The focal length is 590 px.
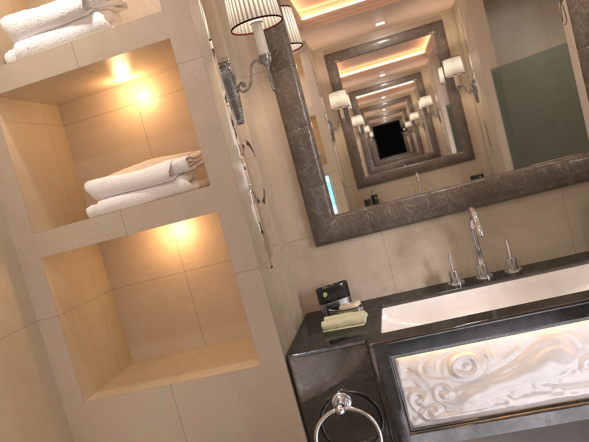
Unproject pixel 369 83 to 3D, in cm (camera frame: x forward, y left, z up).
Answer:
(212, -27, 49)

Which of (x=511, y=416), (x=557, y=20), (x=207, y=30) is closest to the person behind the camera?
(x=511, y=416)

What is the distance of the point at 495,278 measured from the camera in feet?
6.73

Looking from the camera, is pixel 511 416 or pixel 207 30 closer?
pixel 511 416

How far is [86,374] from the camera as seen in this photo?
1.95 m

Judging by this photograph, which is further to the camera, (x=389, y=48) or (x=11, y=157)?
(x=389, y=48)

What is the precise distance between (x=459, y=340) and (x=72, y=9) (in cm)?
148

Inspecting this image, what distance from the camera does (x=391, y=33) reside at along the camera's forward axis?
2091mm

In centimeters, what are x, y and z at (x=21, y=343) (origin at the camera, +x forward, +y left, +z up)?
(180, 84, -37)

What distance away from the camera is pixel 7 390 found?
1690mm

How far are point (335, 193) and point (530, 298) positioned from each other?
0.76 meters

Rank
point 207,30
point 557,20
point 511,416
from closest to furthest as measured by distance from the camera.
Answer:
point 511,416, point 207,30, point 557,20

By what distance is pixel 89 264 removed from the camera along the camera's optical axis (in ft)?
7.04

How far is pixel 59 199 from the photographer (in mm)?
2056

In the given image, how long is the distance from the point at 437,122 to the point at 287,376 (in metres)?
1.02

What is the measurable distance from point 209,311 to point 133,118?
2.50 ft

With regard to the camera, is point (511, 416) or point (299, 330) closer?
point (511, 416)

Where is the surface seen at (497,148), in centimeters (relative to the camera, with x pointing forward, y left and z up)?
(208, -71, 25)

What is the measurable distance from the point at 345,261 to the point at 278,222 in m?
0.29

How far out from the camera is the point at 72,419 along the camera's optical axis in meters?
1.92

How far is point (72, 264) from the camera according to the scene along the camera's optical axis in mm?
2035

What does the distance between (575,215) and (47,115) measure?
6.25 feet

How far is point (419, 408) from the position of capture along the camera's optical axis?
5.65 feet
